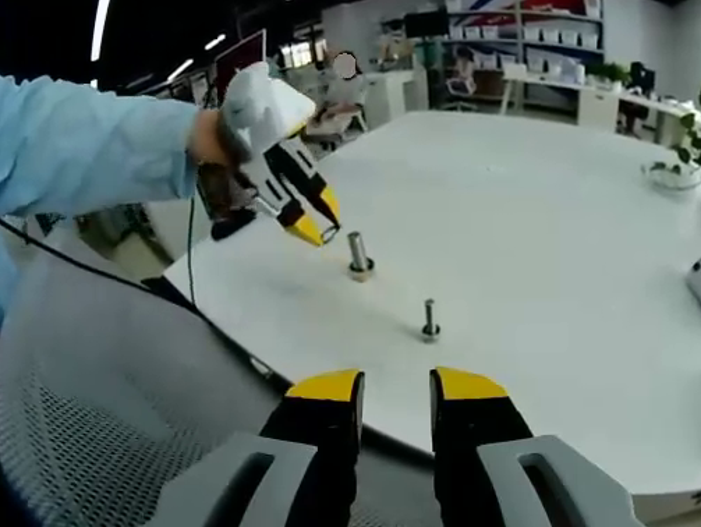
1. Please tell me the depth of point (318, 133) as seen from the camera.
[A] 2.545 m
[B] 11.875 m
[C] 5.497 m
A
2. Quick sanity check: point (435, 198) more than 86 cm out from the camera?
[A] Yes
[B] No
B
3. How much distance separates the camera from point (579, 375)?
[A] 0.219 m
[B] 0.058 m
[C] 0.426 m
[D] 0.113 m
A
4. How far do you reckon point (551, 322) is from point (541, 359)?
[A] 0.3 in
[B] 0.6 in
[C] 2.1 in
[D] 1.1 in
C
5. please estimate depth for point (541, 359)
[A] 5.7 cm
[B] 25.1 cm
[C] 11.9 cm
B
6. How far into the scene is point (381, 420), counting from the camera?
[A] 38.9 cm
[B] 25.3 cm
B
